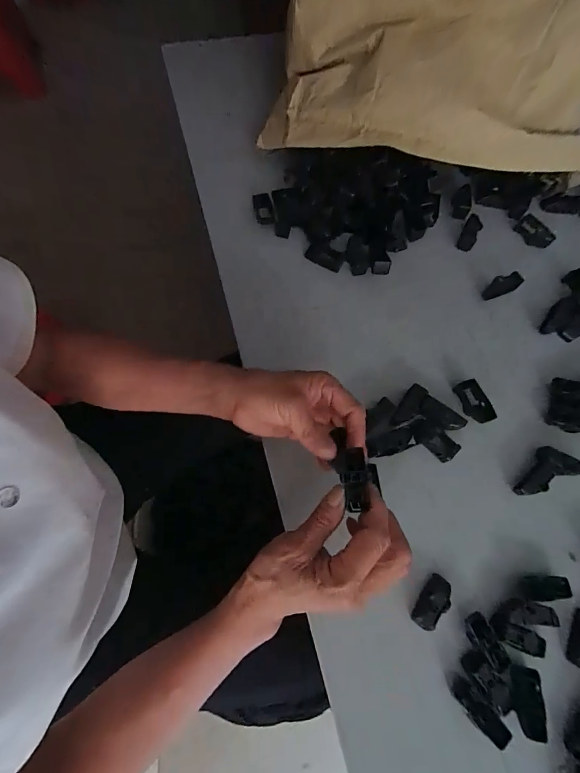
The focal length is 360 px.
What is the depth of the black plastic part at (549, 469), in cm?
37.0
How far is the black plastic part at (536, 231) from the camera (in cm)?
48.0
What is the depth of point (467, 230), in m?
0.472
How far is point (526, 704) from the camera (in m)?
0.291
